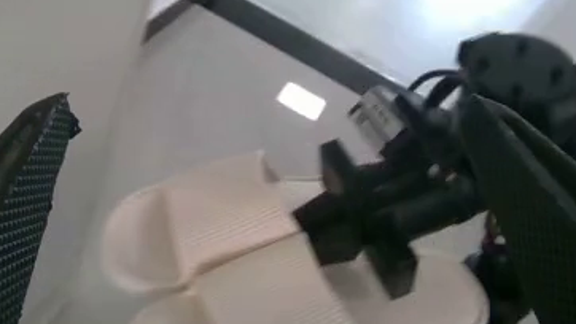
<question>I'm wondering how far the point at (148, 245) is from the point at (314, 219). In cm, please. Round it. Answer in JSON.</question>
<answer>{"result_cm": 11}</answer>
<question>Depth estimate for the point at (124, 232), please. In cm, please. Round it. Answer in JSON.</question>
<answer>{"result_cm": 35}</answer>
<question>Please estimate how far the point at (285, 254) lies from the point at (124, 232). In cm, please. Round it. Answer in JSON.</question>
<answer>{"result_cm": 11}</answer>
<question>How long would a straight line from the point at (417, 197) to the point at (234, 183) be in cm? Round it. Answer in JSON.</question>
<answer>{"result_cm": 12}</answer>
<question>How far off is the point at (234, 183) from whoever took this picture in cm? Round it. Answer in JSON.</question>
<answer>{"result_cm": 36}</answer>
